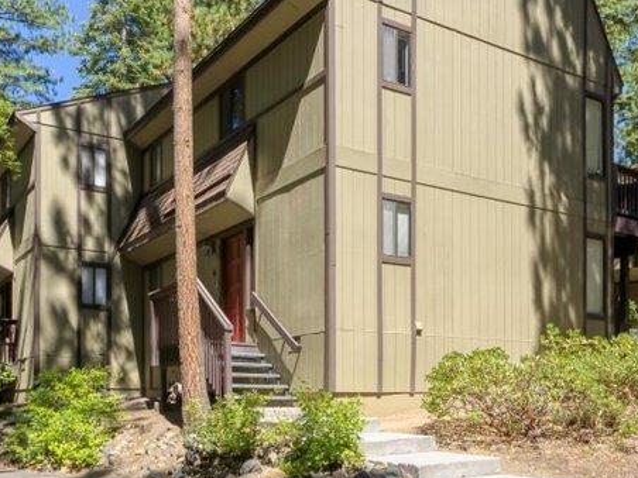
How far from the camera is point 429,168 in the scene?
13.2 m

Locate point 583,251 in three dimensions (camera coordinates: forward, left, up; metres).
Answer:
(15.47, -5.07, -0.33)

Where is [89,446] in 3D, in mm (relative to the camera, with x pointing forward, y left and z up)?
(10242, 3244, -2924)

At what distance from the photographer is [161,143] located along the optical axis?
17.9 metres

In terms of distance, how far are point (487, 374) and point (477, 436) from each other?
30.2 inches

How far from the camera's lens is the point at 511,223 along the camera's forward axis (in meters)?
14.3

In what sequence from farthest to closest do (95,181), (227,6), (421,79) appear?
(227,6) > (95,181) > (421,79)

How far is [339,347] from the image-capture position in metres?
11.5

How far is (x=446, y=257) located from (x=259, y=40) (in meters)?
5.08

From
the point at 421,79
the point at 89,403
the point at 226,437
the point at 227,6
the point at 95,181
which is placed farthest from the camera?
the point at 227,6

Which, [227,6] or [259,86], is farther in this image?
[227,6]

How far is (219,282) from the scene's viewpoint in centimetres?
1536

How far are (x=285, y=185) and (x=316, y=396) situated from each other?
5.42 m

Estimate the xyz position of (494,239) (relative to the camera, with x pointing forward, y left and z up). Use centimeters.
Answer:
(1397, -305, -7)

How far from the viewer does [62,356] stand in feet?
54.9

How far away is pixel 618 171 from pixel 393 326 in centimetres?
770

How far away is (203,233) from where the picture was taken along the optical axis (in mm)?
15388

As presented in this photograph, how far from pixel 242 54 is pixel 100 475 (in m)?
8.39

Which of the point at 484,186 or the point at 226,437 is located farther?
the point at 484,186

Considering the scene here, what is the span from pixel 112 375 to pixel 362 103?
9084 millimetres

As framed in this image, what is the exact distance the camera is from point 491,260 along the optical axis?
13852 millimetres

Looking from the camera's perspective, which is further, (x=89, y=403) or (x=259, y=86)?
(x=259, y=86)

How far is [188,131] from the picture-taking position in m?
10.9
